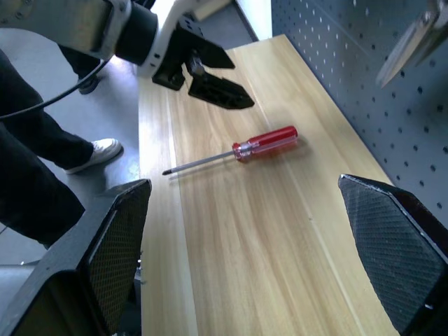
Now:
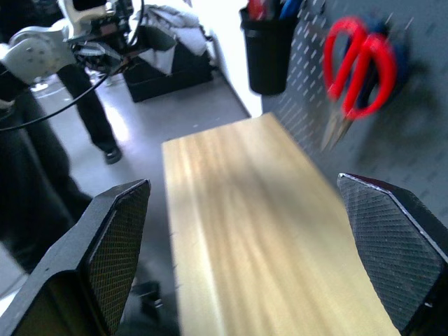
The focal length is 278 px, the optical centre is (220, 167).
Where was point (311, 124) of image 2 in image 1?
[346, 52]
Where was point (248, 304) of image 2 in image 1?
[235, 318]
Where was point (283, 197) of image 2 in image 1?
[294, 158]
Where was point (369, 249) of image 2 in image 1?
on the gripper
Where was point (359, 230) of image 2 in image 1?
on the gripper
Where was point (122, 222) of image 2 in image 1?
on the gripper
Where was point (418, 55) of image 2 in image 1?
out of view
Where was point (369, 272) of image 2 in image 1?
on the gripper
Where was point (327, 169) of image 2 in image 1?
[362, 121]
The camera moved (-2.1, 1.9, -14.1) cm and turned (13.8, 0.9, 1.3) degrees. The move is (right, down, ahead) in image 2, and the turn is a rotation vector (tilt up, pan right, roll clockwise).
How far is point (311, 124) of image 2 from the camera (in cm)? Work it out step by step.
Match in image 1: (346, 52)
Lens distortion: small
With the camera's turn undone = (346, 52) rotated by (-13.8, -0.9, -1.3) degrees = (331, 123)
Shift in x = 331 - 311 = 20 px
Pixels from centre = 331 - 220 = 111 px
Depth = (focal length × move right - pixels from centre × move ahead) / shift = (278 × (-2.1) - 111 × (-14.1)) / 20 = (-583.8 - (-1565.1)) / 20 = 981.3 / 20 = 49.1 cm
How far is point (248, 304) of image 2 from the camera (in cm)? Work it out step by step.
Match in image 1: (235, 318)
Lens distortion: small
With the camera's turn undone = (235, 318) rotated by (-13.8, -0.9, -1.3) degrees = (238, 419)
Shift in y = 419 - 304 = 115 px
Pixels from centre = 419 - 167 = 252 px
Depth = (focal length × move down - pixels from centre × move ahead) / shift = (278 × 1.9 - 252 × (-14.1)) / 115 = (528.2 - (-3553.2)) / 115 = 4081.4 / 115 = 35.5 cm
